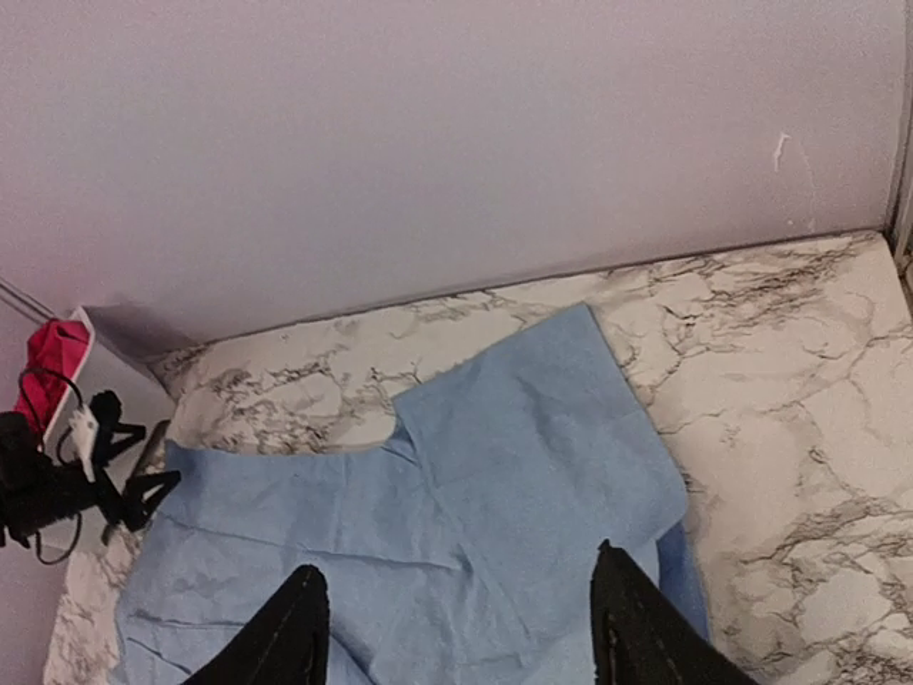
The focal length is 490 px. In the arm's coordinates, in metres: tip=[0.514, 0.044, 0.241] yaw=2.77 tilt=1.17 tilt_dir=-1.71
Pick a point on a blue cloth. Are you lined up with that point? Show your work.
Blue cloth: pixel (454, 535)
Where the gripper would land if lowered straight down: (629, 620)
Error right in the image: about -0.119 m
Error up in the image: about 0.077 m
Image right, in the arm's axes = (cos(yaw), sin(yaw)) = (cos(2.77), sin(2.77)) = (-0.932, 0.363)
Image up, in the arm's axes = (-sin(yaw), cos(yaw)) = (-0.363, -0.932)
Move = error right * image right + error up * image up = -0.119 * (-0.932, 0.363) + 0.077 * (-0.363, -0.932) = (0.083, -0.115) m
Target = tip + move = (0.514, 0.044) + (0.083, -0.115) = (0.597, -0.071) m
Length of the move = sqrt(0.083^2 + (-0.115)^2) = 0.142 m
Lined up (within 0.02 m)? 0.142 >= 0.02, so no
